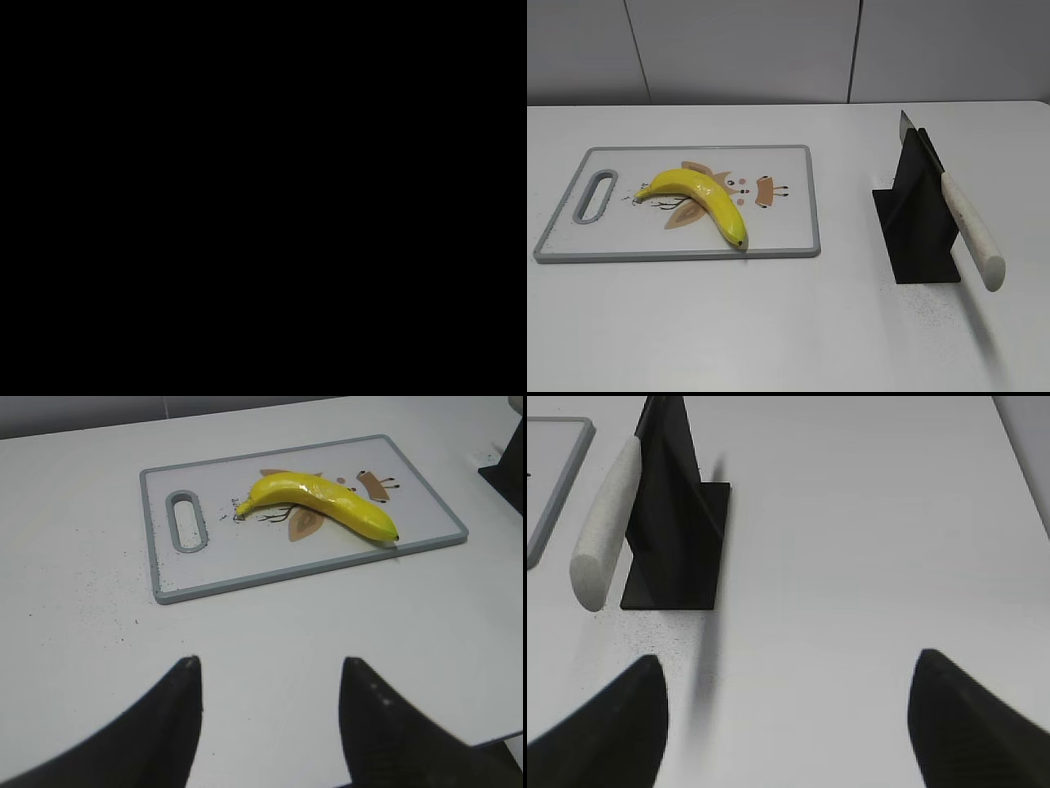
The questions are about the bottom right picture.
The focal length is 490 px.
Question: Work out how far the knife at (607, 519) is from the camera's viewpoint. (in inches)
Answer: 10.9in, roughly.

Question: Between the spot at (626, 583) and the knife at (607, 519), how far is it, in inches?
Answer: Estimated: 6.3in.

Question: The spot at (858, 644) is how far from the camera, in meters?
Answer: Maybe 0.392m.

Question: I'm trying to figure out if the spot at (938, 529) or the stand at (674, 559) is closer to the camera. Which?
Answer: Closer: the stand at (674, 559)

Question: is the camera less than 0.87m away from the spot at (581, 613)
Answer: Yes.

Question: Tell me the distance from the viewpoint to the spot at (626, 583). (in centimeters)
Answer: 43.0cm, roughly.

